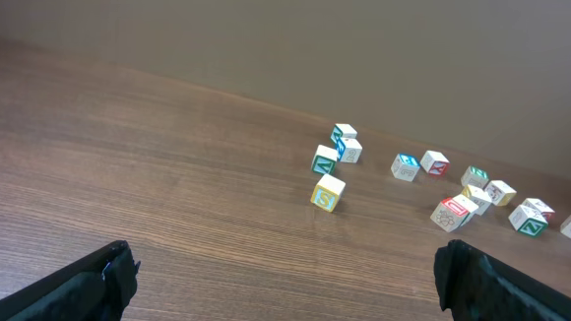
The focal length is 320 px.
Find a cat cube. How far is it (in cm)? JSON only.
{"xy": [330, 187], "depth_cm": 38.6}
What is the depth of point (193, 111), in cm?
51.5
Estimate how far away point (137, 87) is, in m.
0.54
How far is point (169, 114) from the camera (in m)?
0.49
